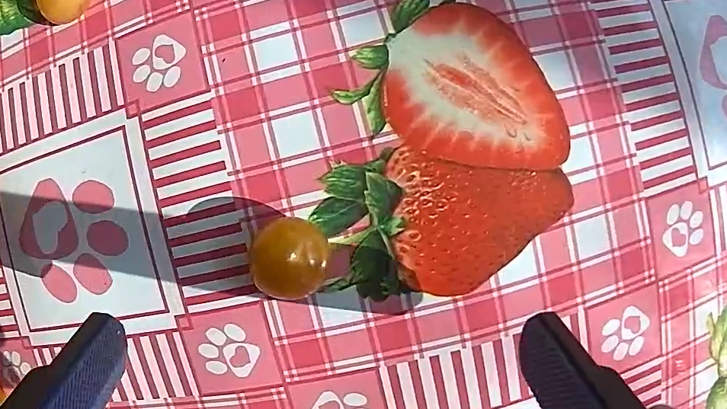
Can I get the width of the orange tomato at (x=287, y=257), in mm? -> 21 mm
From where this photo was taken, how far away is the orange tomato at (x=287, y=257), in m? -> 0.122 m
